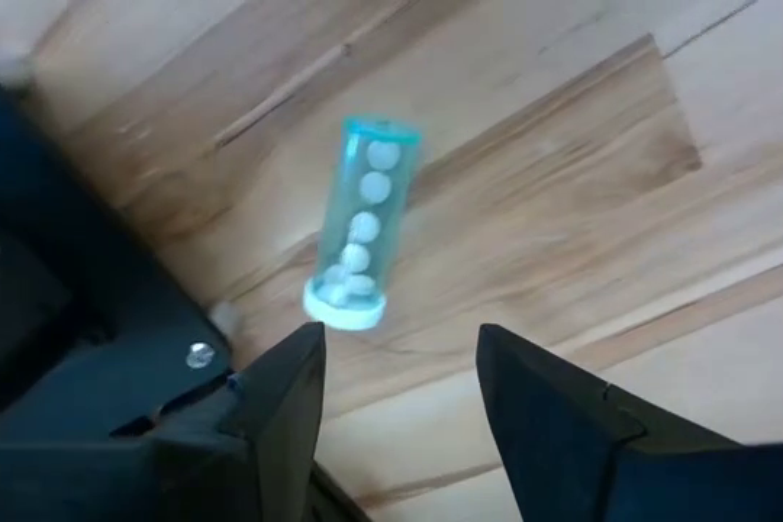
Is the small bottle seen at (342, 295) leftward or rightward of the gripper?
left
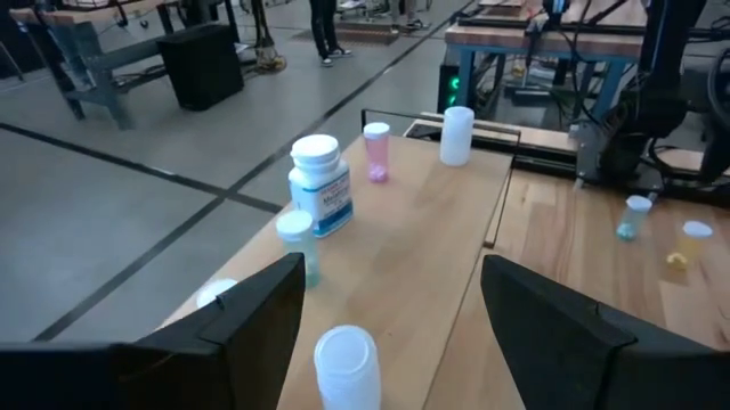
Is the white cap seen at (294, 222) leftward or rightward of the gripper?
left
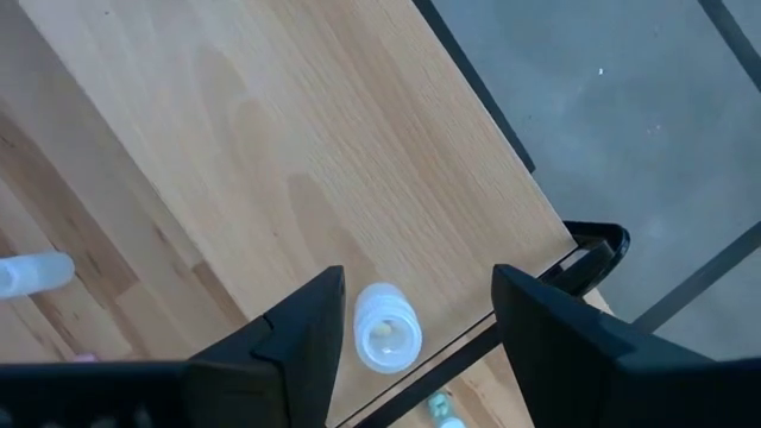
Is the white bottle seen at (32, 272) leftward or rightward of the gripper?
left
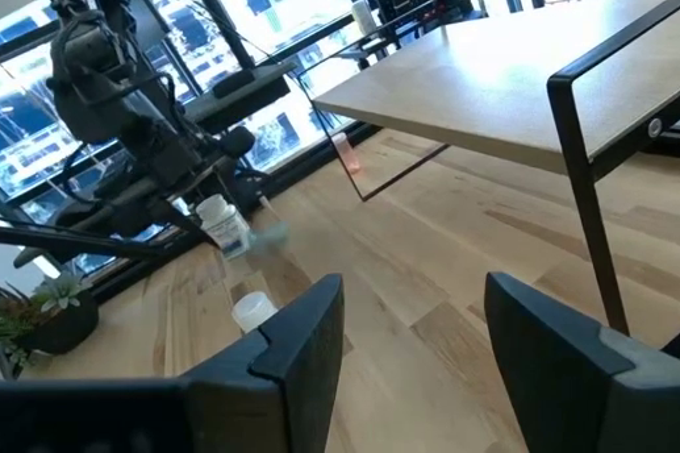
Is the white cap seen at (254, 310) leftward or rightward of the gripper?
left
